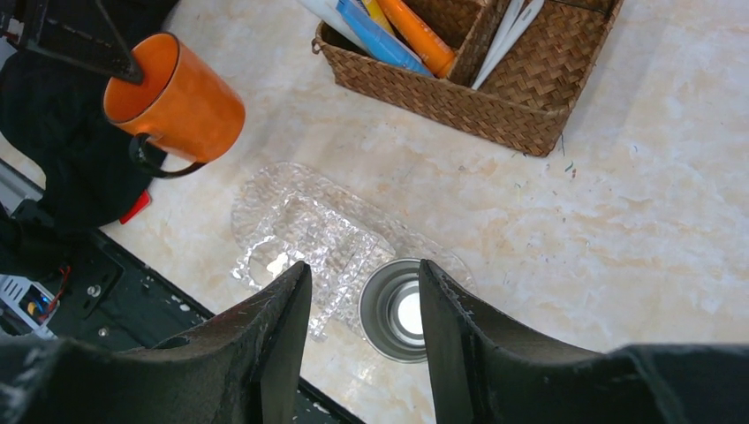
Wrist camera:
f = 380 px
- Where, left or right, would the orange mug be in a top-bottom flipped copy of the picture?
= left
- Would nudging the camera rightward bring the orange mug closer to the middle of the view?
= no
